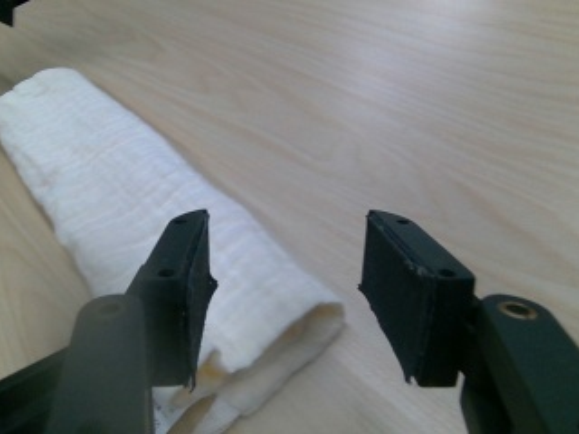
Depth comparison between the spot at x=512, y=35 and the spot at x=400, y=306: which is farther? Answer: the spot at x=512, y=35
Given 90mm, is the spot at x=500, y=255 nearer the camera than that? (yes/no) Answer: no
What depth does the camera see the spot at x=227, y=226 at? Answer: 182mm
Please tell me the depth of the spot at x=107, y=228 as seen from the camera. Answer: 194mm
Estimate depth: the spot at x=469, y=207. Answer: 191mm
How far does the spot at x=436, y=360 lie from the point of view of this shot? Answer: 74mm
